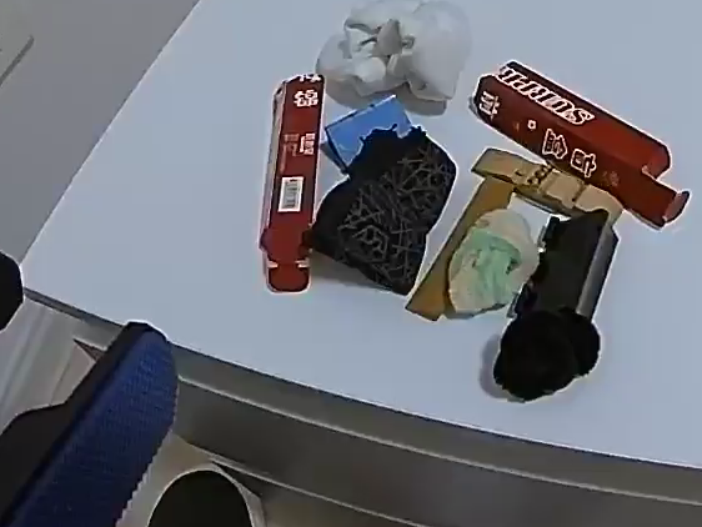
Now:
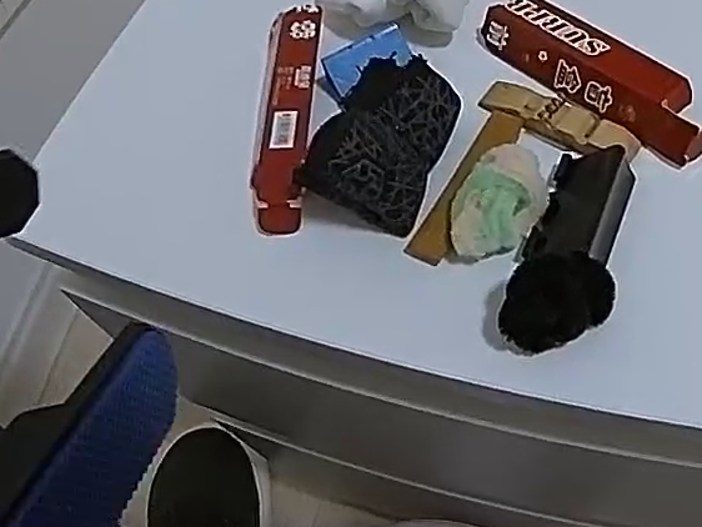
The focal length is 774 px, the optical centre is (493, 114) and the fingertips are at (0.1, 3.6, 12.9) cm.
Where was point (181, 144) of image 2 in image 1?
[192, 204]
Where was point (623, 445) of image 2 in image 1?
[611, 483]
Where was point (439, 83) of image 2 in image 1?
[436, 152]
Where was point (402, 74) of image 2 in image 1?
[403, 145]
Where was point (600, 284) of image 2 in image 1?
[586, 338]
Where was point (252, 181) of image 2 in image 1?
[262, 242]
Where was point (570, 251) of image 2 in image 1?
[558, 307]
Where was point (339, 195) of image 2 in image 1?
[346, 256]
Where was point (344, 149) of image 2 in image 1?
[351, 215]
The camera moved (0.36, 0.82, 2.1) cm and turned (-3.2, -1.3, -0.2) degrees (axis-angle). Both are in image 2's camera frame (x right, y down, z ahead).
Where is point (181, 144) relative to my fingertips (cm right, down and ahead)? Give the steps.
Match in image 1: (192, 204)
Lens distortion: noticeable, but triangulation still works here
Without the rotation = (192, 204) rotated by (3.2, 1.3, 0.2) degrees = (213, 159)
Shift in x = 213 − 181 = 32 px
Pixels from centre = 213 − 493 = -280 px
Depth = (focal length × move right − pixels from centre × move ahead) ÷ shift = (774 × 0.36 − (-280) × 2.1) ÷ 32 = (278.64 − (-588)) ÷ 32 = 866.64 ÷ 32 = 27.1 cm
Right of the camera ≈ -11.6 cm
Down from the camera ≈ 1.1 cm
From the fingertips = (right, down, depth) − fingertips = (-11.6, 1.1, 27.1) − (0.1, 3.6, 12.9) = (-11.7, -2.5, 14.2) cm
If I closed now, would that point be between the fingertips? no
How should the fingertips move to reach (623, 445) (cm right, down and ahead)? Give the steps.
Match in image 1: (611, 483)
Lens distortion: too large to triangulate
Depth ≈ 23.5 cm
Right of the camera ≈ 4.3 cm
Down from the camera ≈ 10.9 cm
From the fingertips = (right, down, depth) − fingertips = (4.3, 10.9, 23.5) − (0.1, 3.6, 12.9) = (4.2, 7.3, 10.6) cm
If I closed now, would that point be between the fingertips? no
